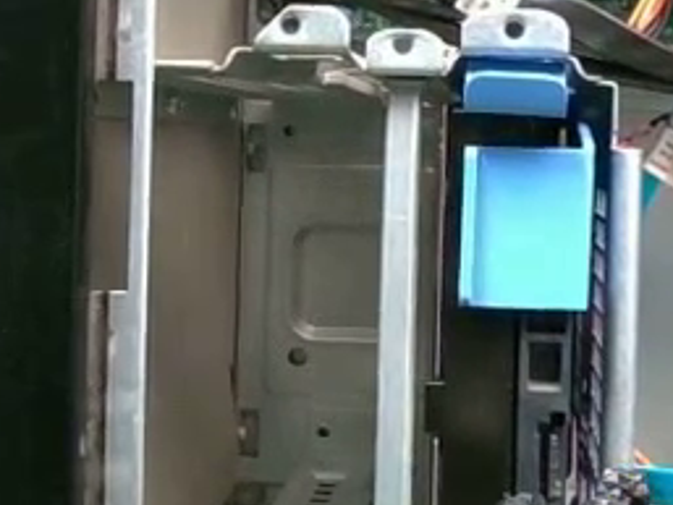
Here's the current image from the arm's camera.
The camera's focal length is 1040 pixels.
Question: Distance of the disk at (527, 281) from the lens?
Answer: 6.5 in

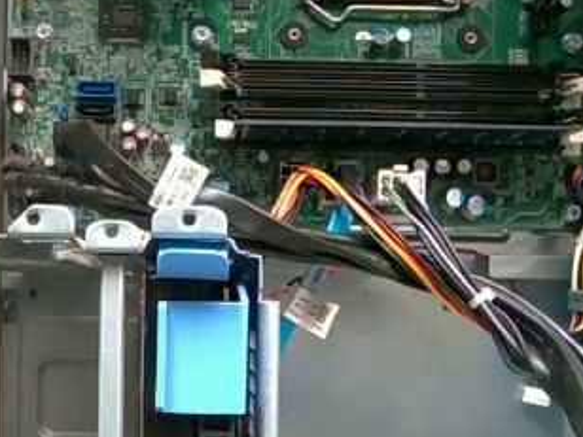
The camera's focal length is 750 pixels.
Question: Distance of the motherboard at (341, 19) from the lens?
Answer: 12.9 in

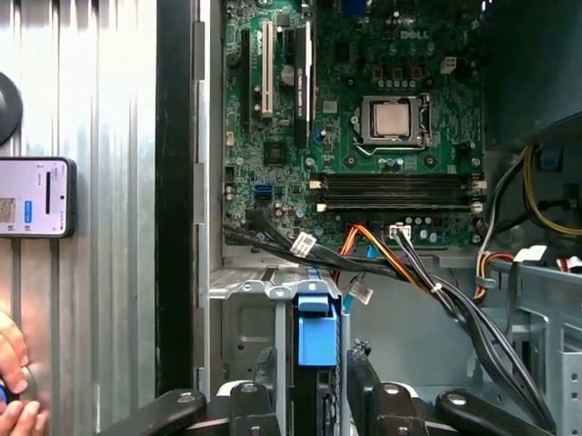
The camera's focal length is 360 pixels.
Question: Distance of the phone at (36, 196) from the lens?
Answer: 13.6 in

